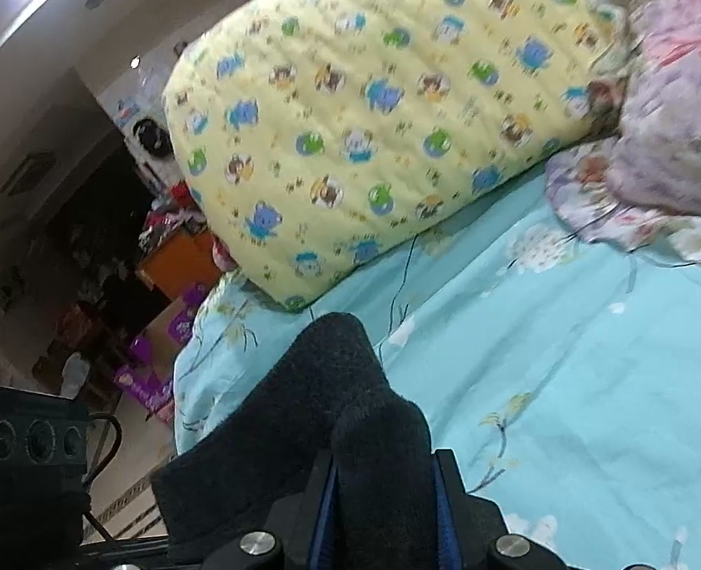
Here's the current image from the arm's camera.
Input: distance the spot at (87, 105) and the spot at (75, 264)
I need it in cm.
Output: That's roughly 217.1 cm.
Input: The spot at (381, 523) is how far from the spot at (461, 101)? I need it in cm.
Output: About 38.0 cm.
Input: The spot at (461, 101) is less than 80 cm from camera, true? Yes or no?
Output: Yes
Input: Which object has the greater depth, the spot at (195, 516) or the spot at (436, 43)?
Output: The spot at (436, 43), it's more distant.
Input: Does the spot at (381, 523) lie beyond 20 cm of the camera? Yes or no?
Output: No
